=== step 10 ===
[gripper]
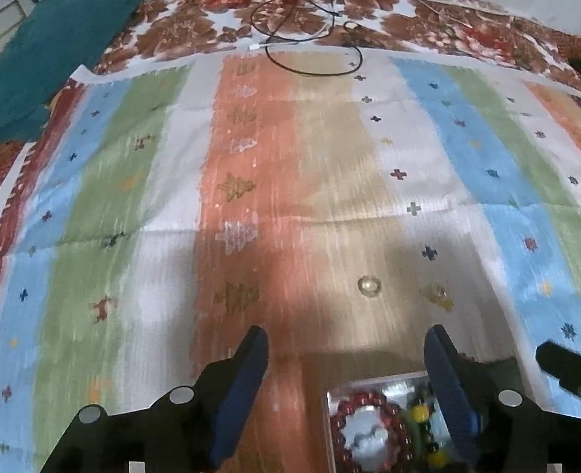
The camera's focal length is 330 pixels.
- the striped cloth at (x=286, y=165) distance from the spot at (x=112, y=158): 246 millimeters
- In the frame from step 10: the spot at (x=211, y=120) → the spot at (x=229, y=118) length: 25 millimeters
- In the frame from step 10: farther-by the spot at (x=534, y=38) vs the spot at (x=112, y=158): 264 millimeters
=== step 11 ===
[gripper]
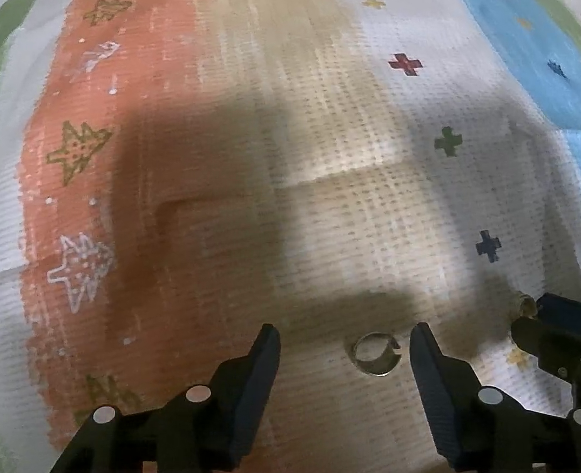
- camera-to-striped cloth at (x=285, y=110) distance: 157 millimeters
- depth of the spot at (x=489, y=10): 189 millimeters
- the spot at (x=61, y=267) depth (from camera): 133 millimeters
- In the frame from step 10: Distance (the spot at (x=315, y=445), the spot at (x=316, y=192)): 252 millimeters
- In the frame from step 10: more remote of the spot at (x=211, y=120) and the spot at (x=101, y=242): the spot at (x=211, y=120)
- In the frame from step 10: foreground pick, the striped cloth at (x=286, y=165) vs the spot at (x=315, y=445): the spot at (x=315, y=445)
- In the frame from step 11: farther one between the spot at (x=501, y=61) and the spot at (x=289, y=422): the spot at (x=501, y=61)
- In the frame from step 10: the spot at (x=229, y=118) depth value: 441 millimeters
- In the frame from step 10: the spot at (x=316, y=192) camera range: 362 millimeters
